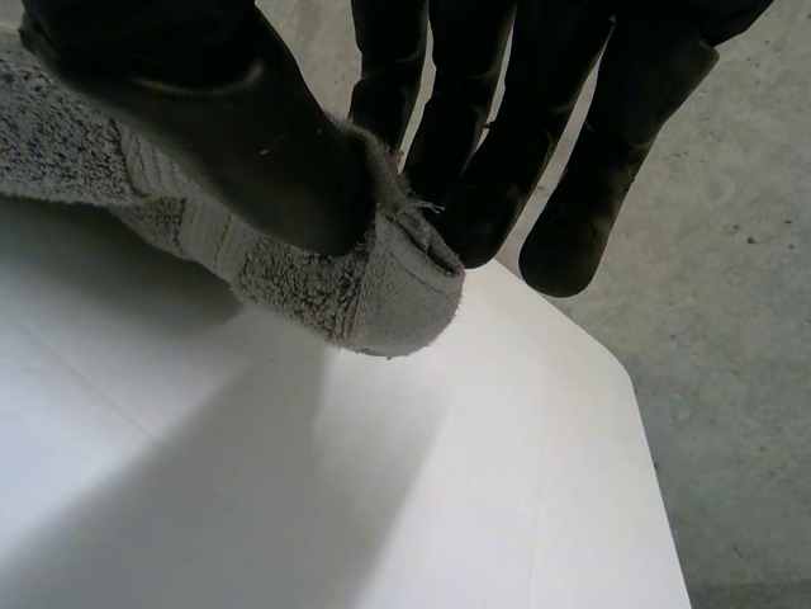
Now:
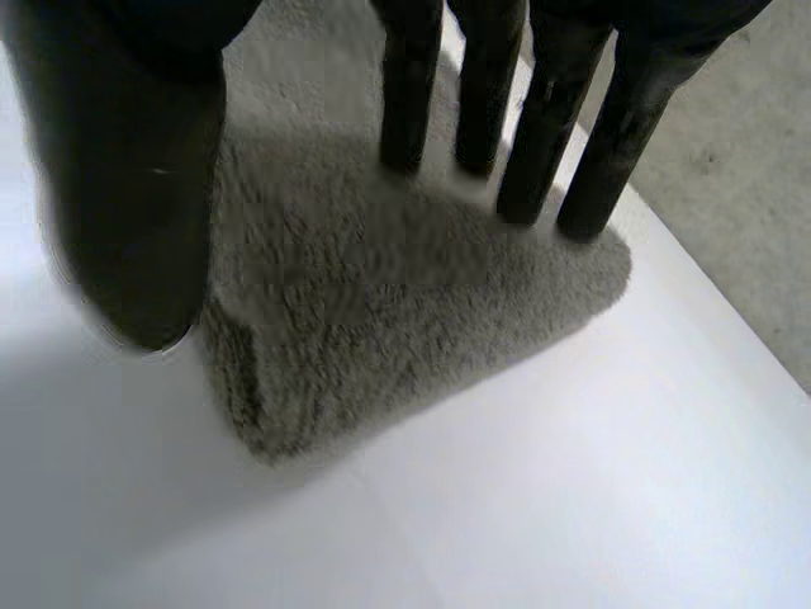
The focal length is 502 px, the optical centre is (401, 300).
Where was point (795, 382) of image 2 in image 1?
[508, 271]
